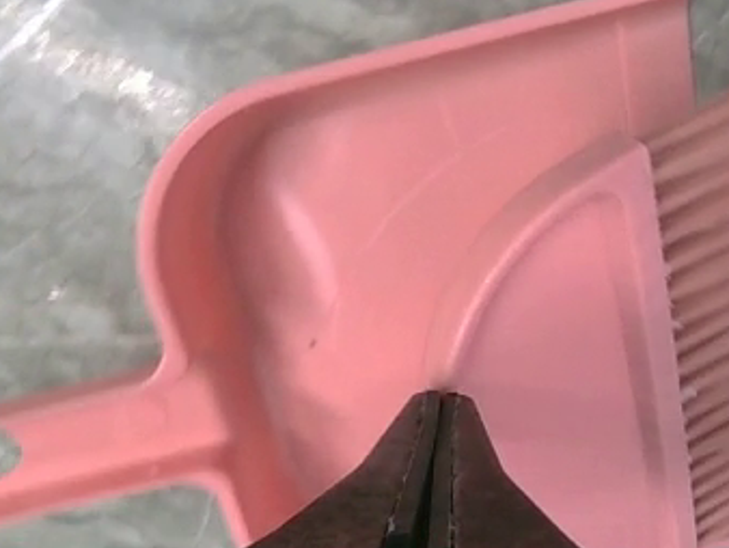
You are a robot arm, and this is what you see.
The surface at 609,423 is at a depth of 19.2 cm.
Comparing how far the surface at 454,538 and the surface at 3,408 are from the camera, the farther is the surface at 3,408.
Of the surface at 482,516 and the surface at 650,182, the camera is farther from the surface at 650,182.
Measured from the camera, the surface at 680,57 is 17.9 cm away.
